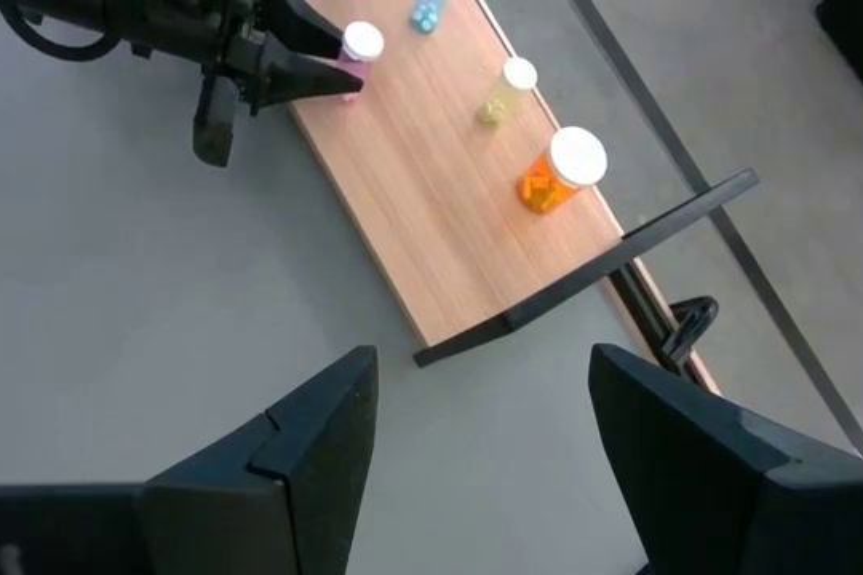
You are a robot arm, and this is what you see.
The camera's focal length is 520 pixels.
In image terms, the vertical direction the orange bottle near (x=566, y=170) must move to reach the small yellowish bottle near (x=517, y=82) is up.
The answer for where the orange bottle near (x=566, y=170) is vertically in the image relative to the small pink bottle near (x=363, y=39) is down.
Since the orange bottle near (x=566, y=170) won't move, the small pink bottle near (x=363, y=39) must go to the right in the image to meet it.
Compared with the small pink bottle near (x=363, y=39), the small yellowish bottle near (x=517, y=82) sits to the right in the photo.
